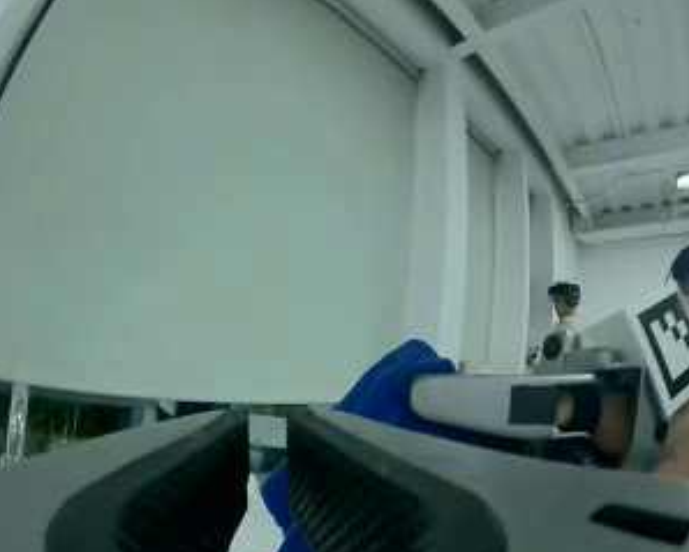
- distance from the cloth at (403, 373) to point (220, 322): 80.6cm
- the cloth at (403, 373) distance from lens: 20.0cm
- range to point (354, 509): 8.6cm
